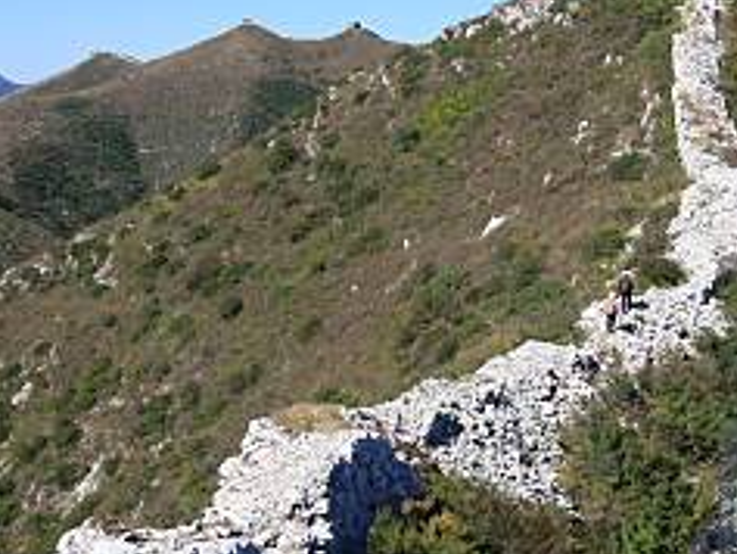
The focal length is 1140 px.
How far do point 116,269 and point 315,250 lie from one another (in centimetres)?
1147

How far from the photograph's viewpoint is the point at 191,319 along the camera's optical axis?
45.0 metres

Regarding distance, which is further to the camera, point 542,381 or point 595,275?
point 595,275

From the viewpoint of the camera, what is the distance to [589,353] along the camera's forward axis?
22354 mm

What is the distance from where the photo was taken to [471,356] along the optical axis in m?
24.0

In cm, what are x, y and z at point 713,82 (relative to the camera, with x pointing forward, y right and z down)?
(3693, 1151, -654)

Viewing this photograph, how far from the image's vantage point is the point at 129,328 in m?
47.0

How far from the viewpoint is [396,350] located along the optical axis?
99.6 feet

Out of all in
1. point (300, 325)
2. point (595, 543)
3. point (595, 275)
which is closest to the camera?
point (595, 543)

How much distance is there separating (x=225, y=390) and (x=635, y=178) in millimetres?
15147

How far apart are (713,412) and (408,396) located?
576 cm

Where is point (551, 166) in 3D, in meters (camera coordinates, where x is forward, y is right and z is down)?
(38.12, 6.21, -3.75)

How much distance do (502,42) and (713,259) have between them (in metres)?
27.3

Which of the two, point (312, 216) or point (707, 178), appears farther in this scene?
point (312, 216)

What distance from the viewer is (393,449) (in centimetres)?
1713

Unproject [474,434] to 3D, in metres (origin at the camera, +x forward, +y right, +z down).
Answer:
(18.97, 1.78, 2.63)

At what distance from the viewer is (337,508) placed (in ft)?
48.4

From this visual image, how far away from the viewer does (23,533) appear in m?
38.3

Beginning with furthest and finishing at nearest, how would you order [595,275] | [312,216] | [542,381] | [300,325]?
[312,216] > [300,325] > [595,275] > [542,381]

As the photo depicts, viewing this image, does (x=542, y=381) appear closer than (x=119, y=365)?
Yes

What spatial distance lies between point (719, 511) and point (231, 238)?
108 feet

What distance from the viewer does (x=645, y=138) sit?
3560 centimetres

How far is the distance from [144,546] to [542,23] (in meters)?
41.5
